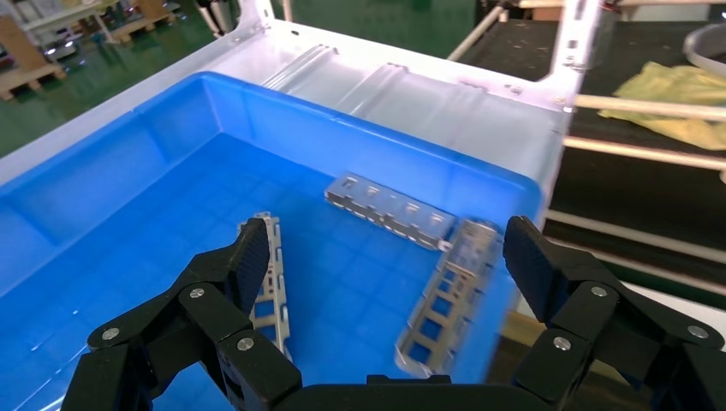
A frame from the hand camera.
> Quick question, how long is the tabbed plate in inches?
4.6
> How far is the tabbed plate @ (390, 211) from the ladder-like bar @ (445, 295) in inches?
3.5
